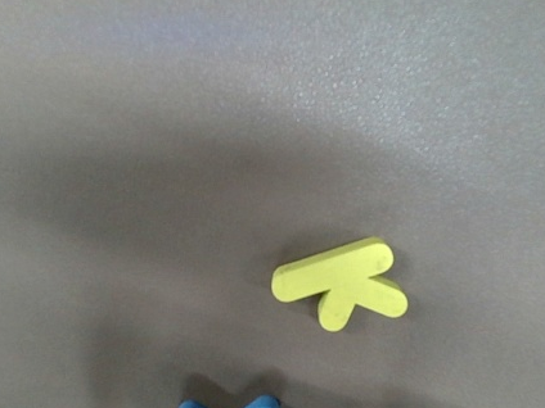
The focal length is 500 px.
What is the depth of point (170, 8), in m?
0.12
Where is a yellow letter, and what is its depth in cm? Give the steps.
Location: (339, 282)
Edges: (325, 250), (348, 322)
Span in pixels = √((348 − 325)² + (322 − 250)²) = 76 px
True span ≈ 2.0 cm
Depth = focal length × true span / span in pixels = 500 × 2.0 / 76 = 13.2 cm
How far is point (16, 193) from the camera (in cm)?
13.8
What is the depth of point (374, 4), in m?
0.12
